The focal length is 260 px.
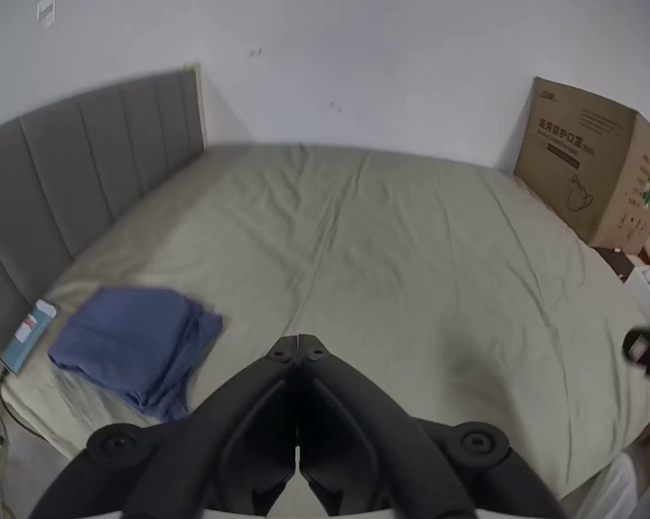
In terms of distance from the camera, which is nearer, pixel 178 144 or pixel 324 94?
pixel 178 144

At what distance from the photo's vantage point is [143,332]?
0.321 m

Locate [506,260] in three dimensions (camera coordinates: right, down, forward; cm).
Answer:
(42.2, 1.4, 52.2)

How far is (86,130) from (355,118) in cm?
95.0

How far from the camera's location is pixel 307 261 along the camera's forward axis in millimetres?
487

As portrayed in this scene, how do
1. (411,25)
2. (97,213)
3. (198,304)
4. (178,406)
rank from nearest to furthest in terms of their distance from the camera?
(178,406), (198,304), (97,213), (411,25)

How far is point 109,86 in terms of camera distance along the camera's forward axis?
0.406 metres

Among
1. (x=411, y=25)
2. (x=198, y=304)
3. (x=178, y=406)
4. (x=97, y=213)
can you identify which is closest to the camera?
(x=178, y=406)

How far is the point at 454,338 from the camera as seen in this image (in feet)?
1.224

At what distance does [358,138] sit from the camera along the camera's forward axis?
3.368 ft

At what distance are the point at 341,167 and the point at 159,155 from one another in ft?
2.027

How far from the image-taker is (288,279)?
17.73 inches

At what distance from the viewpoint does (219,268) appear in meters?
0.454

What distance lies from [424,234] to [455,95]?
0.750 meters

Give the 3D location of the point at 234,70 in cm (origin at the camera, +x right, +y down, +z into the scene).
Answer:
(-35.6, -77.4, 83.6)

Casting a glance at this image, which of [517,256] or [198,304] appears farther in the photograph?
[517,256]

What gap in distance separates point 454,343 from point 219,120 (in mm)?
1169

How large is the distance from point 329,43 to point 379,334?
1.007m

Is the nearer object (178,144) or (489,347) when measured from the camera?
(489,347)

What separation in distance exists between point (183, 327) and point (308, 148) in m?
0.866

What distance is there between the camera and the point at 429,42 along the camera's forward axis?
28.83 inches

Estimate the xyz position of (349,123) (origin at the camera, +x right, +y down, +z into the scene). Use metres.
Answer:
(0.114, -0.560, 0.984)

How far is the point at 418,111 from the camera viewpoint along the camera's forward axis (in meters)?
0.929
